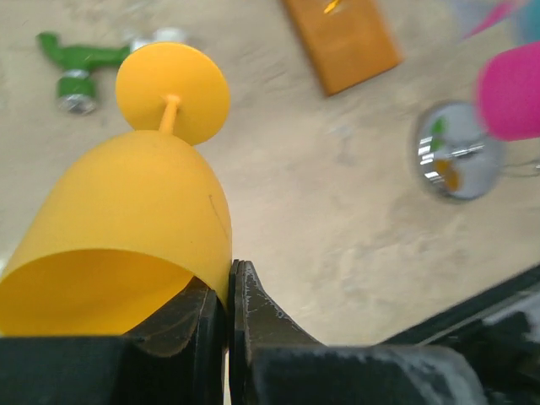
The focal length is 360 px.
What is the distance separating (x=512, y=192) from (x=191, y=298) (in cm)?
62.1

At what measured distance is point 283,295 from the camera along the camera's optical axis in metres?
0.450

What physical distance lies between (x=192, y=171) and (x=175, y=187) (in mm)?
16

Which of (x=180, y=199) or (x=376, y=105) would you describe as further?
(x=376, y=105)

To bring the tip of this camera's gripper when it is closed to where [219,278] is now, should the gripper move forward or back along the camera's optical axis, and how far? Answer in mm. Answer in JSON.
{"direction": "back", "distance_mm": 34}

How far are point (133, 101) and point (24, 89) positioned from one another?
233mm

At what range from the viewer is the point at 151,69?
0.220 meters

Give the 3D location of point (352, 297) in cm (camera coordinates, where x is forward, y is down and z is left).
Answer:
(47.8, 12.4, -10.6)

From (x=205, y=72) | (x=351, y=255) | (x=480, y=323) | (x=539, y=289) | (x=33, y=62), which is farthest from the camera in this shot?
(x=539, y=289)

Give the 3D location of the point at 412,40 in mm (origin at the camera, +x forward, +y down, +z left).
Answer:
(535, -235, -205)

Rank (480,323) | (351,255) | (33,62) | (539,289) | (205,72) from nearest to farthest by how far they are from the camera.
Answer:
(205,72)
(33,62)
(351,255)
(480,323)
(539,289)

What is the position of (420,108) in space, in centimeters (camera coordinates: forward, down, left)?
(53.1, -13.5, -21.5)

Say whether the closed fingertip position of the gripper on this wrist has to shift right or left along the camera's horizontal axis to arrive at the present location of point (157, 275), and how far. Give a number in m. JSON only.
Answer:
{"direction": "left", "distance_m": 0.035}

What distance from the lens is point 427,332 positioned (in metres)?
0.511

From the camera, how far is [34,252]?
95 mm

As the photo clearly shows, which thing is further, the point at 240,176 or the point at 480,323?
the point at 480,323

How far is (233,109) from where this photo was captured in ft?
1.459

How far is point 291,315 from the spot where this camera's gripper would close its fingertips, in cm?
32.8

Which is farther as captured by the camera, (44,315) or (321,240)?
(321,240)

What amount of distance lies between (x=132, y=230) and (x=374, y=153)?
1.466 feet

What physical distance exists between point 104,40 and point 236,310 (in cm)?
42.1

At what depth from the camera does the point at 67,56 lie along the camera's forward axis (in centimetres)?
36.5

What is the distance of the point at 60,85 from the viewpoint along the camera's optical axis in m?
0.357

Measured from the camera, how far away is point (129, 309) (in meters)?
0.150

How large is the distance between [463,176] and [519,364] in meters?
0.241

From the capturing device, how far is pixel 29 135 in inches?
14.69

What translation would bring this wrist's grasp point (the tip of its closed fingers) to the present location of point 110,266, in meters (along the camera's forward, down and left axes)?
(0.004, 0.002, 0.053)
